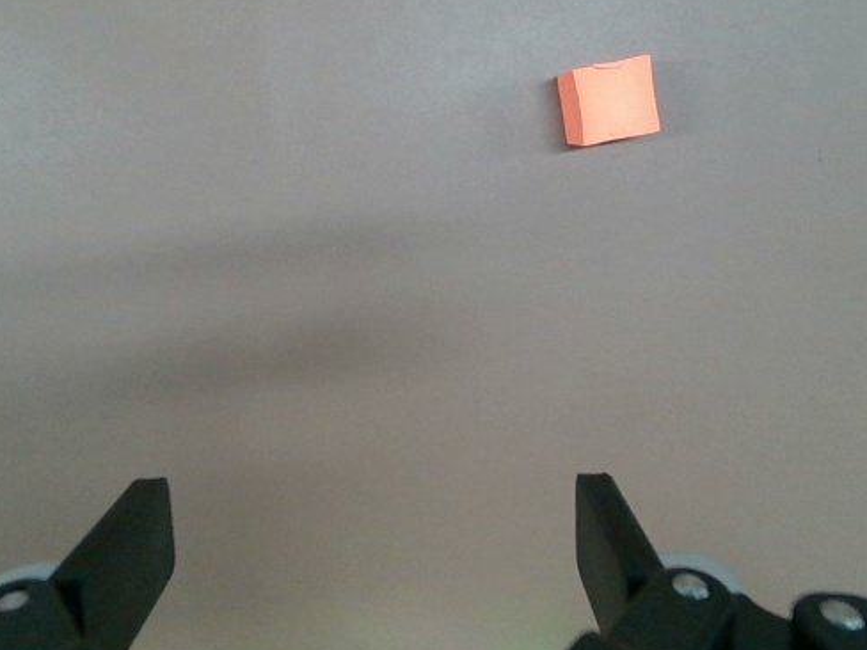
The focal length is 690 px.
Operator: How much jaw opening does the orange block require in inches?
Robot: 2.9
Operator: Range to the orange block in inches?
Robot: 21.3
